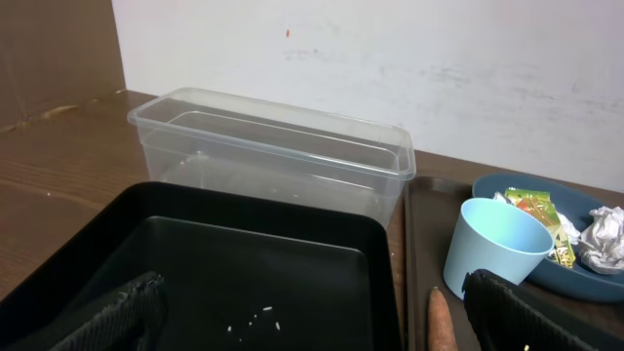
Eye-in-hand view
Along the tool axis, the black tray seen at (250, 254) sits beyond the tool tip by 0.183 m.
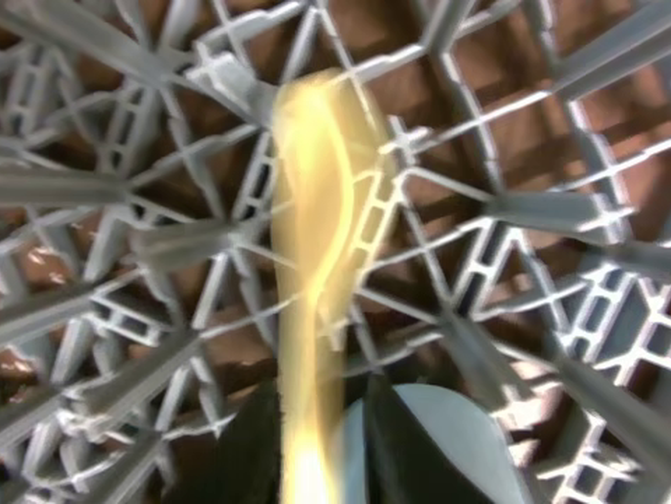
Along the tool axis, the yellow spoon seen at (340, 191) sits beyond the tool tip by 0.098 m.
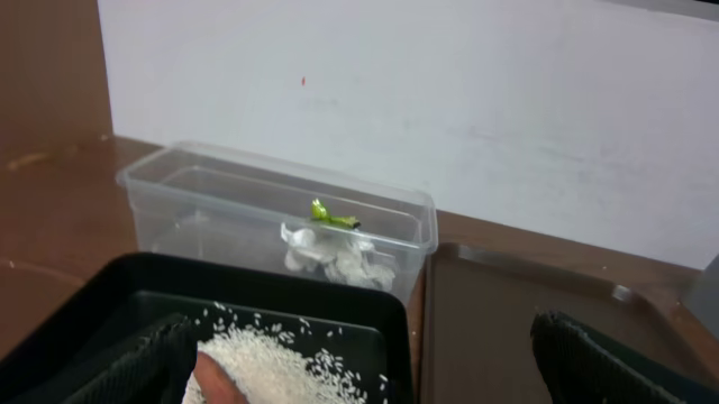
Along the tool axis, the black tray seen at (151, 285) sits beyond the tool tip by 0.207 m.
